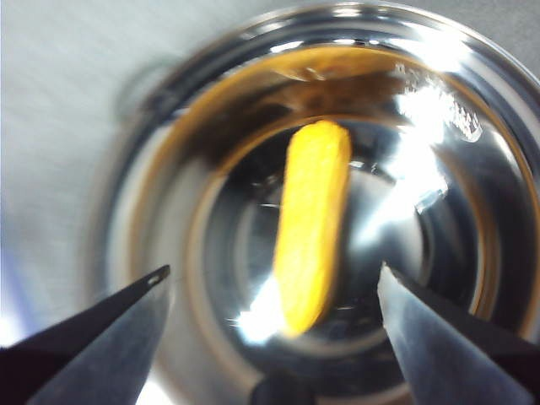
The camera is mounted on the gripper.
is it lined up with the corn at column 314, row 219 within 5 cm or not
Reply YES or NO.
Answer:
YES
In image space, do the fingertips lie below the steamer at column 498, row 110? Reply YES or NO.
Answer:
YES
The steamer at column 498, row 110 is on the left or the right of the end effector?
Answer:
right
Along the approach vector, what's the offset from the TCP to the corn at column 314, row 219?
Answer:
90 mm
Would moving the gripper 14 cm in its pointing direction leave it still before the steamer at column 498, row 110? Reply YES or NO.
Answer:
NO
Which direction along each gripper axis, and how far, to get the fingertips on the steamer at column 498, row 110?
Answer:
right: 108 mm, up: 46 mm and forward: 74 mm
